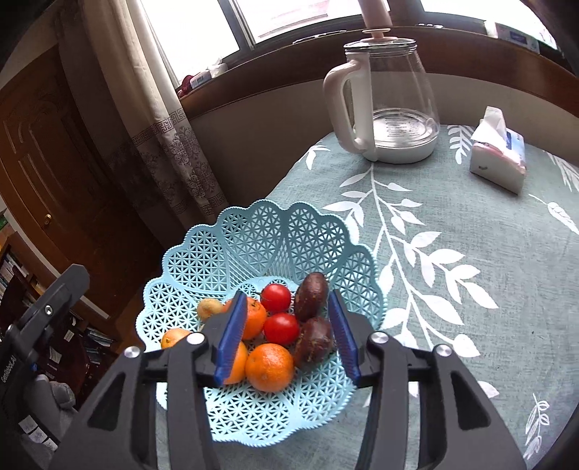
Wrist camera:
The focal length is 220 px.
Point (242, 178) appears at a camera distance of 0.902 m.
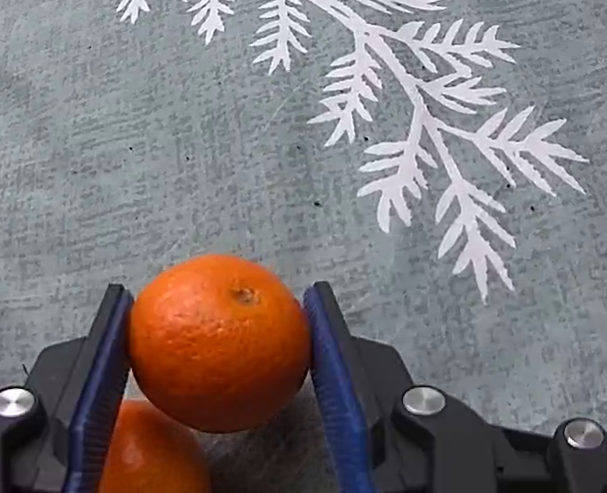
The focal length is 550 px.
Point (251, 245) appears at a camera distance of 0.153 m.
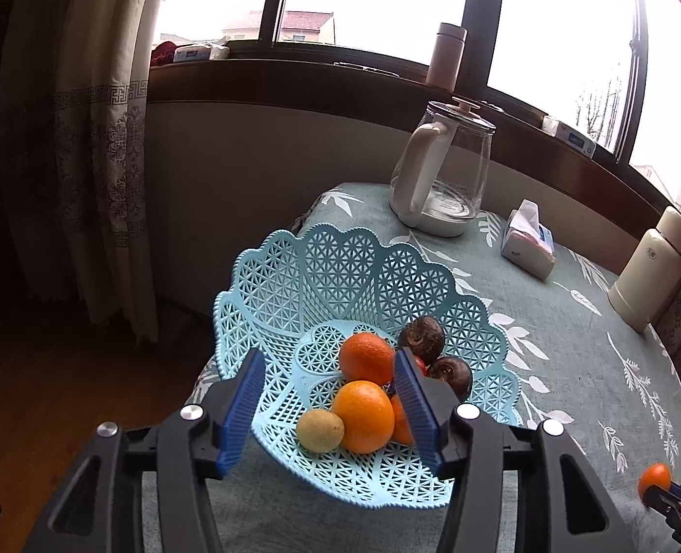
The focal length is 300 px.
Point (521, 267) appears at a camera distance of 0.421 m.
